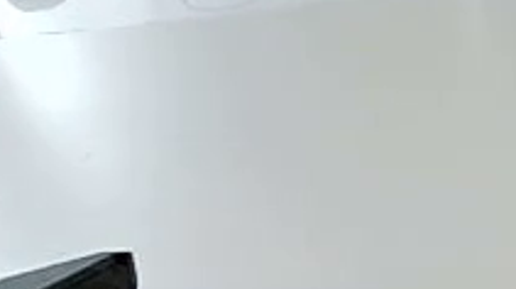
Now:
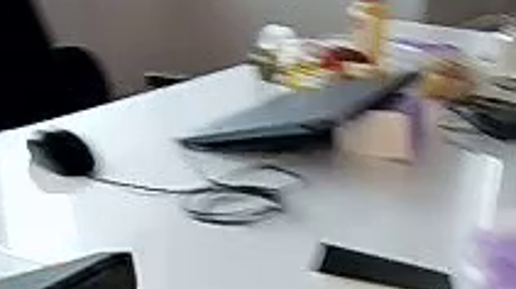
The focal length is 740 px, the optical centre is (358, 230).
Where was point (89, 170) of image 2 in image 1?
out of view
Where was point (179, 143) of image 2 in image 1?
out of view
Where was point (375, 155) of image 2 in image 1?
out of view
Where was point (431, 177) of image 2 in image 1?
out of view
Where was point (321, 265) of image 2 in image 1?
out of view
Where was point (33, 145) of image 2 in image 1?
out of view
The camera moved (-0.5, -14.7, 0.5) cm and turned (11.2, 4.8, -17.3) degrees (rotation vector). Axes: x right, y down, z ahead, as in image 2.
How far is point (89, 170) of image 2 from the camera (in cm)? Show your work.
Match in image 1: out of view, so can't triangulate
Depth by eye ~ 79.7 cm
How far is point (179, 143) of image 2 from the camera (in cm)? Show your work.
Match in image 1: out of view, so can't triangulate
Depth by eye ~ 91.2 cm
